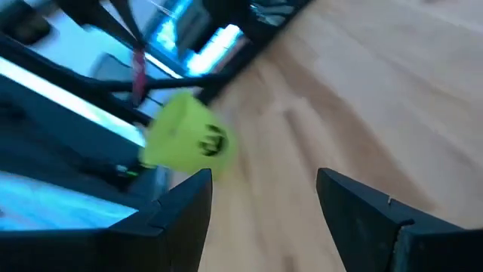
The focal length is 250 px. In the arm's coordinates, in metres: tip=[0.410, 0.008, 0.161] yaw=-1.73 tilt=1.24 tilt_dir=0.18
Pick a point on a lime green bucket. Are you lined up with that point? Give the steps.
Lime green bucket: at (190, 146)
Where the gripper would land if it went straight down: (402, 261)
Error right in the picture ≈ -0.215 m
Error up in the picture ≈ 0.195 m
Picture right, in the arm's axes = (cos(yaw), sin(yaw)) = (cos(-1.73), sin(-1.73)) = (-0.159, -0.987)
Picture up, in the arm's axes = (-sin(yaw), cos(yaw)) = (0.987, -0.159)
Move = error right · picture right + error up · picture up = -0.215 · (-0.159, -0.987) + 0.195 · (0.987, -0.159) = (0.227, 0.181) m
Target = tip + move = (0.410, 0.008) + (0.227, 0.181) = (0.637, 0.189) m
Distance to move = √(0.227² + 0.181²) = 0.290 m
Lined up (within 0.02 m)? 0.290 ≥ 0.02, so no
